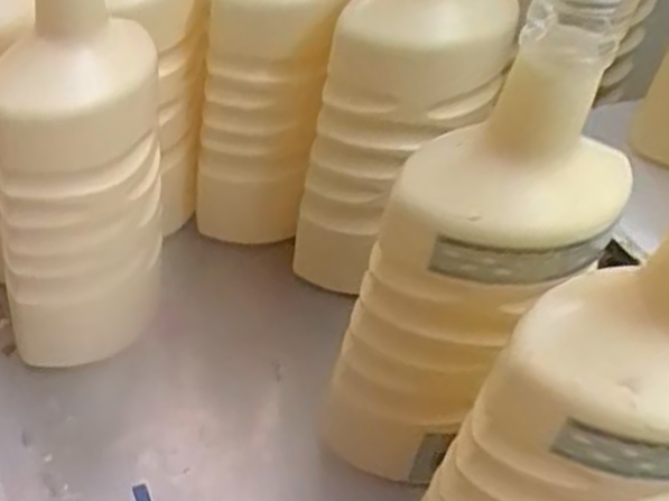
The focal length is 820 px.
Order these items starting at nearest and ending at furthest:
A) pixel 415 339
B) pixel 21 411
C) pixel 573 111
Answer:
1. pixel 573 111
2. pixel 415 339
3. pixel 21 411

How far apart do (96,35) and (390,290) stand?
0.172 m

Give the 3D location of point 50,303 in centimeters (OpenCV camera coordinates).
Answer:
(-14.9, 2.7, 41.2)

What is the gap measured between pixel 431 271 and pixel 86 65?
172 millimetres

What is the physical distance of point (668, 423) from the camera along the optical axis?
0.263 metres

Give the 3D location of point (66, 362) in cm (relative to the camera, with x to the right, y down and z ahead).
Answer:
(-15.1, 6.3, 44.4)

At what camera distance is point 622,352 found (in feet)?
0.868

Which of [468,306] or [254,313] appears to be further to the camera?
[254,313]

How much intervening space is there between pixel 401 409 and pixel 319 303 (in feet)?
0.449

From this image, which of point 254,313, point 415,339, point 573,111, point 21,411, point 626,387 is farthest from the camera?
point 254,313

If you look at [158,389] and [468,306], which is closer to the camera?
[468,306]

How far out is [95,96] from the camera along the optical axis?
0.354 metres

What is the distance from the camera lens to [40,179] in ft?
1.180

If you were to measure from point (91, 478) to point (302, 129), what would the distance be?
0.742 feet

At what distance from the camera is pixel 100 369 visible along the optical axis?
1.491 ft

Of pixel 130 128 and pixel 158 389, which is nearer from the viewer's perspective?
pixel 130 128

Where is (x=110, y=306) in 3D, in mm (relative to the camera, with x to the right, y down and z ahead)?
(-121, 30, 430)

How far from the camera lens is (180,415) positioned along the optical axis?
1.431ft

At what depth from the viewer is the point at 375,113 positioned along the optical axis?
44.1cm

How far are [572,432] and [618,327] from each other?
0.113 ft

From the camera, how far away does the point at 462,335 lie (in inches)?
14.01

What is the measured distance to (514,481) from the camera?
0.299 m

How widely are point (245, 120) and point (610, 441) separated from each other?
0.914 ft
